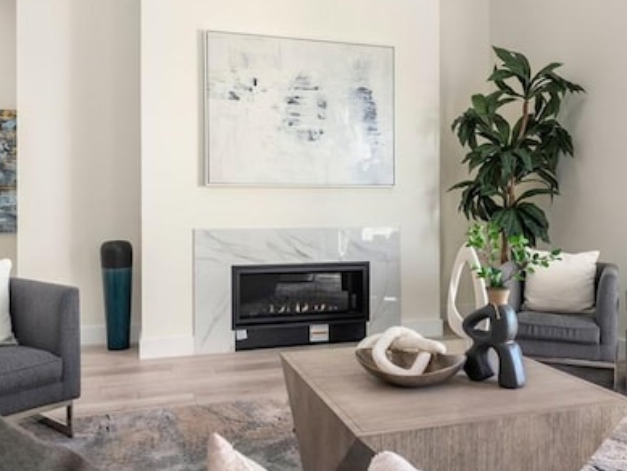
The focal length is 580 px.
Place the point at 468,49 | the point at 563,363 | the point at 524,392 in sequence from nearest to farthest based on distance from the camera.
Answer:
the point at 524,392, the point at 563,363, the point at 468,49

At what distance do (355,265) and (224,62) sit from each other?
6.28 ft

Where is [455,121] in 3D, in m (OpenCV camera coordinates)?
(1.21, -0.97, 4.90)

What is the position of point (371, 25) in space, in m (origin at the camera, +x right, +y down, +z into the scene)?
(0.49, -1.77, 4.83)

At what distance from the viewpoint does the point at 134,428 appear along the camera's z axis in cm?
290

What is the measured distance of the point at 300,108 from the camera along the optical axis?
15.2 ft

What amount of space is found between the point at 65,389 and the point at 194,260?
182 cm

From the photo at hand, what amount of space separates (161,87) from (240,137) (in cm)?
68

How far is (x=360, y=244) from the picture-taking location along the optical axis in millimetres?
4844

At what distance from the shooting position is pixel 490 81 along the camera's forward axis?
5.01 m

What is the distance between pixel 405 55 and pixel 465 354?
3.41 meters

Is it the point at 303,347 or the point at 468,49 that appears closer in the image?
the point at 303,347

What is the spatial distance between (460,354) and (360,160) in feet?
9.40

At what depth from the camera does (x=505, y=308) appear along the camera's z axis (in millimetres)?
2044

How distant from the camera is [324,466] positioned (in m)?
1.89

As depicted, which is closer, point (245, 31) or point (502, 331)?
point (502, 331)

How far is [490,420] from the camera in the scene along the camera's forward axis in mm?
1730

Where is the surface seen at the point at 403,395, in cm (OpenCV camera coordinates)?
(30, 52, 192)

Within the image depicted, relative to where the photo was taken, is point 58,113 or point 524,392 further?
point 58,113

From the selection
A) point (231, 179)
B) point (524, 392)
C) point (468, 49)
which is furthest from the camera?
point (468, 49)

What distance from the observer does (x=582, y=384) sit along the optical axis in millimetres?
2044

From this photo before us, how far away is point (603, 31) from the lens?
426 cm

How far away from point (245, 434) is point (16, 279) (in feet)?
4.47
